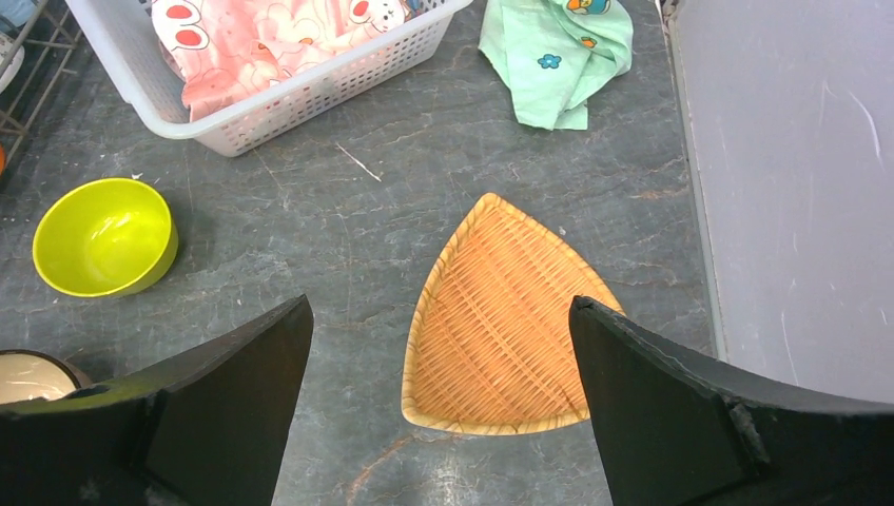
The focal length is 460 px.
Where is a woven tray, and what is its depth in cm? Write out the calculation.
Position in the image: (496, 316)
Endpoints: (477, 434), (547, 229)
Apparent span = sqrt((547 - 477)**2 + (434 - 229)**2) = 217 px
True span ~ 20.3 cm
Depth = focal length * true span / apparent span = 460 * 20.3 / 217 = 43.0 cm
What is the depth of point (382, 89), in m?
0.532
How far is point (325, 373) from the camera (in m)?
0.419
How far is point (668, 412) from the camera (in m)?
0.084
